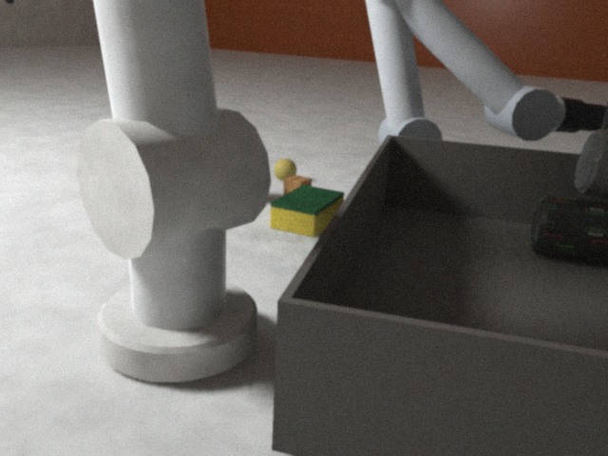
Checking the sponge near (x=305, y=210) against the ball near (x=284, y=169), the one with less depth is the sponge.
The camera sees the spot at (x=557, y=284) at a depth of 68 cm.
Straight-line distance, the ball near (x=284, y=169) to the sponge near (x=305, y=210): 26 cm.
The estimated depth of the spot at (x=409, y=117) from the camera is 96 cm.
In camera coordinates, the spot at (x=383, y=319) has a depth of 35 cm.
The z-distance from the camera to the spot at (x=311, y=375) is 37 cm.
